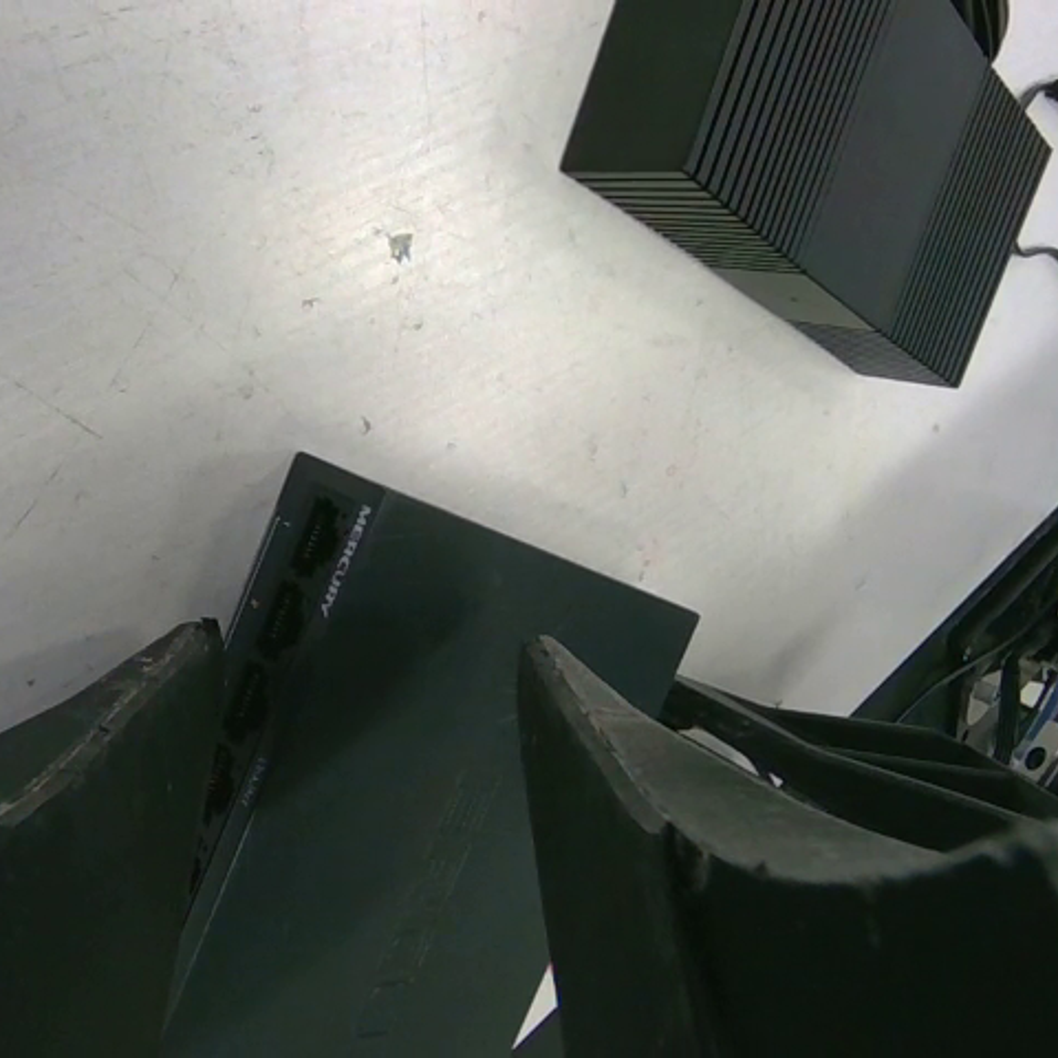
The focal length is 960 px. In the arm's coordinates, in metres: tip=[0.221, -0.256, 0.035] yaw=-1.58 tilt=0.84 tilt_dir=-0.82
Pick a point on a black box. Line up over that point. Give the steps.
Black box: pixel (803, 131)
Going straight down, the gripper lands at: (347, 638)
Error right in the picture ≈ 0.101 m
Error up in the picture ≈ 0.079 m
Picture right, in the arm's axes = (cos(yaw), sin(yaw)) = (cos(-1.58), sin(-1.58)) = (-0.009, -1.000)
Picture up, in the arm's axes = (-sin(yaw), cos(yaw)) = (1.000, -0.009)
Move = error right × picture right + error up × picture up = 0.101 × (-0.009, -1.000) + 0.079 × (1.000, -0.009) = (0.078, -0.102) m
Goal = tip + move = (0.221, -0.256) + (0.078, -0.102) = (0.299, -0.358) m
Distance to move = √(0.078² + (-0.102)²) = 0.128 m
Lined up before moving (within 0.02 m)? 0.128 ≥ 0.02, so no
